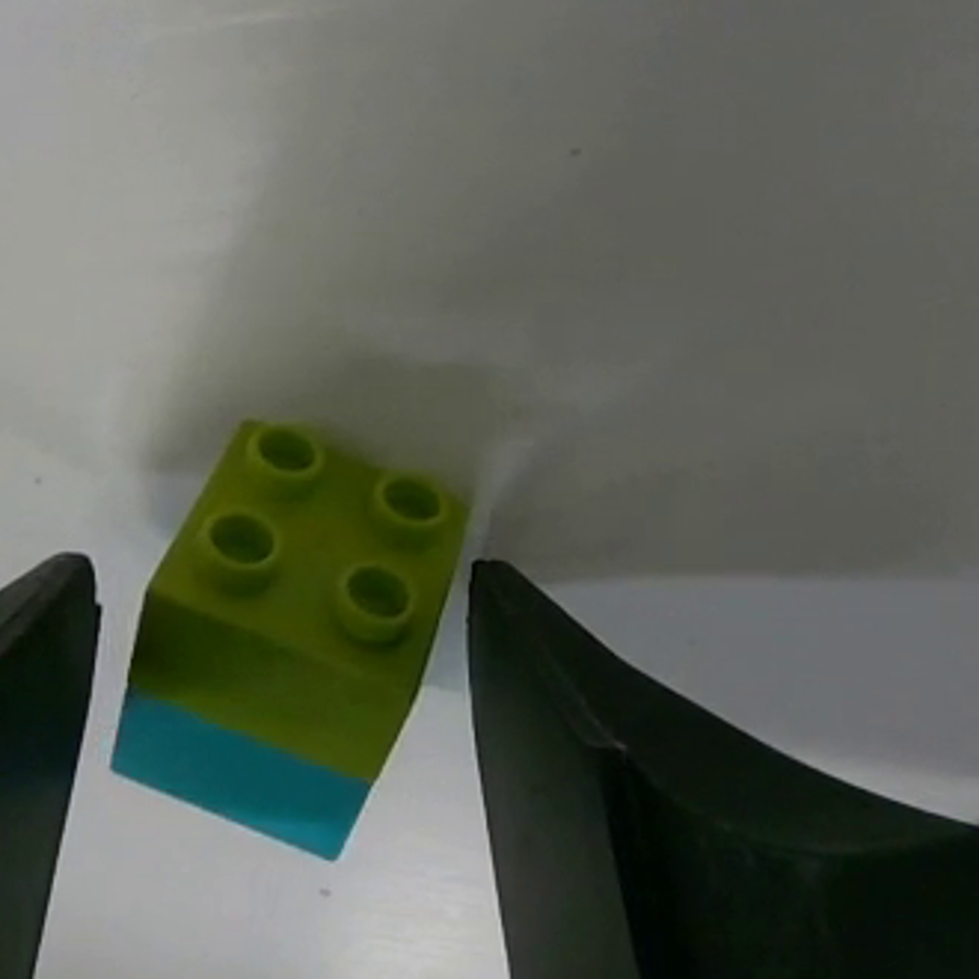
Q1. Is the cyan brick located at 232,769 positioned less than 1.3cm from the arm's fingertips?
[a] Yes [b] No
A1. [b]

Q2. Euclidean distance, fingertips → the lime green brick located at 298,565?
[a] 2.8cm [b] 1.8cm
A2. [b]

